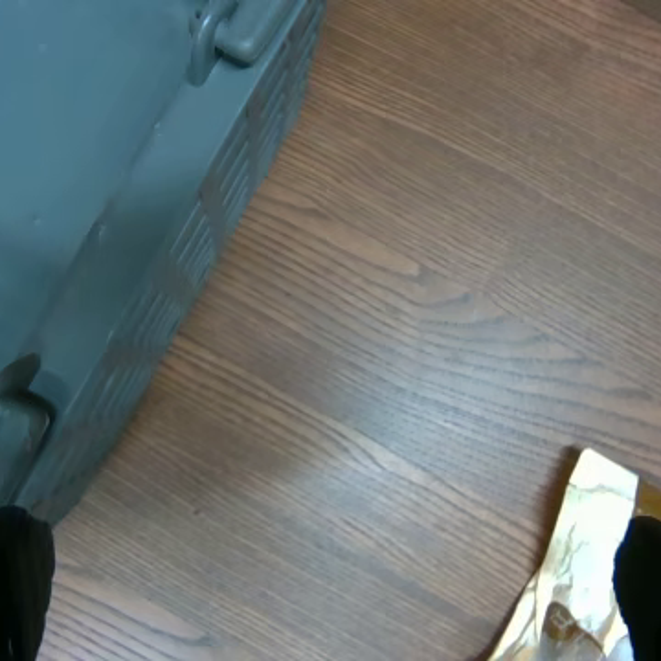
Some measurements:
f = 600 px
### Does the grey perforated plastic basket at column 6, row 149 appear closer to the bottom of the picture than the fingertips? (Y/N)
N

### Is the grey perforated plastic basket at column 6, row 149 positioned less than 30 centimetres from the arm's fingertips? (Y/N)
N

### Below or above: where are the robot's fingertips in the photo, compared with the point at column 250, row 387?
below

